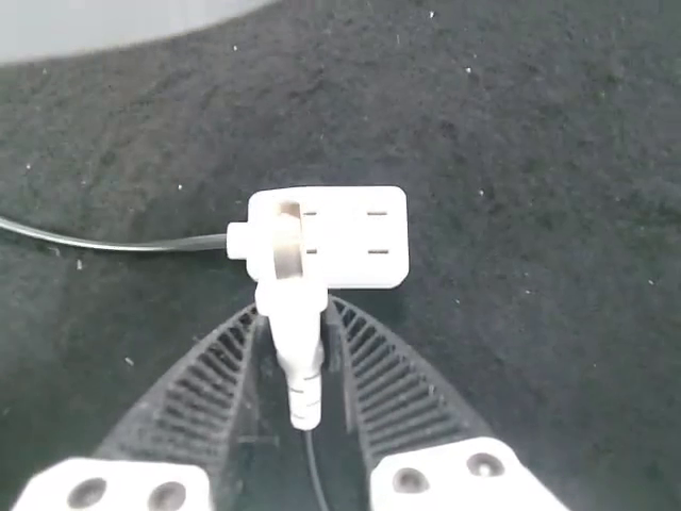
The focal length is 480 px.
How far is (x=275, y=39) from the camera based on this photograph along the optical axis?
0.177 meters

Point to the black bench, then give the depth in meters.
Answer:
(531,160), 0.172 meters

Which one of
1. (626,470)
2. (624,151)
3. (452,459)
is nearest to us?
(452,459)

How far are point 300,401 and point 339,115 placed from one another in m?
0.101

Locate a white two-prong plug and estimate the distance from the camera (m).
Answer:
(291, 305), 0.115 m

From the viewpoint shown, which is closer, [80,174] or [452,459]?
[452,459]

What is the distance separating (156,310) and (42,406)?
0.044 meters

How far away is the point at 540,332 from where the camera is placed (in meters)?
0.160

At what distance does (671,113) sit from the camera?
0.178m

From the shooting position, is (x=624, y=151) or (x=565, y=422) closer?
(x=565, y=422)

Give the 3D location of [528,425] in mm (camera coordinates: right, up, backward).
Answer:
(61, -56, -153)

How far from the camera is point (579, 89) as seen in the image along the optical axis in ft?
0.586

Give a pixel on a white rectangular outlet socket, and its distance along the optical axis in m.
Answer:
[356, 238], 0.144 m

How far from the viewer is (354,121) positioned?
6.81 inches

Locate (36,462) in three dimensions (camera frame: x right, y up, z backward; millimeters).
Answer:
(-90, -65, -146)

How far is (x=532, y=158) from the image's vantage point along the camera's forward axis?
0.173 metres

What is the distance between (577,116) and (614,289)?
63 millimetres

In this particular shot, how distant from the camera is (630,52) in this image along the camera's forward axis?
0.182 metres

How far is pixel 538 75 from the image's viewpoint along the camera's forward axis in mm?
179

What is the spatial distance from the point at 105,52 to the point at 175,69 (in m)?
0.026
